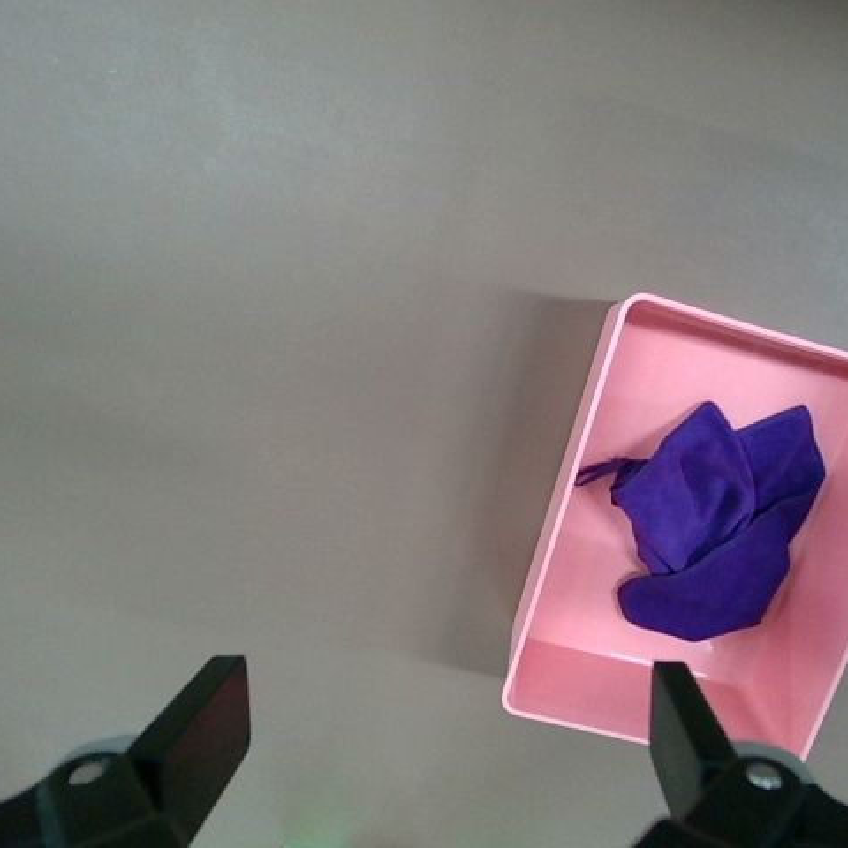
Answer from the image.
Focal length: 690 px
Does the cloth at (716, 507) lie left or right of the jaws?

Right, as far as I can tell.

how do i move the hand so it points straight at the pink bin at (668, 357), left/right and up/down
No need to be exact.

I'd say 0.15 metres right and 0.07 metres up.

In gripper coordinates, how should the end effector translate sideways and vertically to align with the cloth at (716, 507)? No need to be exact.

You'd move 0.19 metres right and 0.05 metres down.

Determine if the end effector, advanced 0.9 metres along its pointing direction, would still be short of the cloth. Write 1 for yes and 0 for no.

0

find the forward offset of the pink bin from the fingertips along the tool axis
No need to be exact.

0.40 metres from the fingertips.

